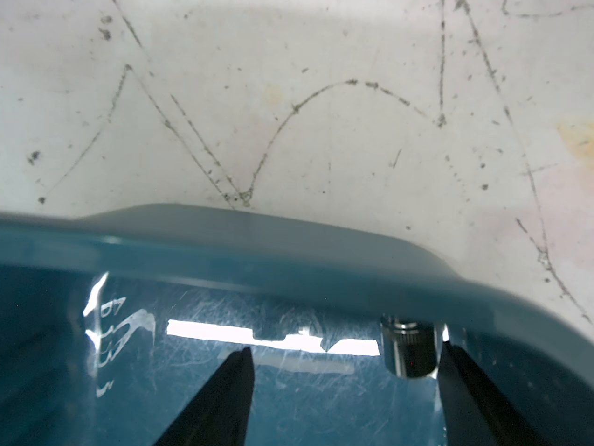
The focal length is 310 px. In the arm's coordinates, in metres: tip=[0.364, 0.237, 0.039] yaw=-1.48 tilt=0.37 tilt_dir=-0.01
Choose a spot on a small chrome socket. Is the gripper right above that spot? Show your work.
Small chrome socket: pixel (410, 347)
Spot straight below the gripper: (342, 334)
Error right in the picture ≈ 0.021 m
Error up in the picture ≈ 0.004 m
Picture right, in the arm's axes = (cos(yaw), sin(yaw)) = (cos(-1.48), sin(-1.48)) = (0.091, -0.996)
Picture up, in the arm's axes = (-sin(yaw), cos(yaw)) = (0.996, 0.091)
Move = error right × picture right + error up × picture up = 0.021 × (0.091, -0.996) + 0.004 × (0.996, 0.091) = (0.006, -0.021) m
New position = tip + move = (0.364, 0.237) + (0.006, -0.021) = (0.370, 0.216) m
Distance to move = √(0.006² + (-0.021)²) = 0.022 m
Lined up (within 0.02 m)? 0.022 ≥ 0.02, so no
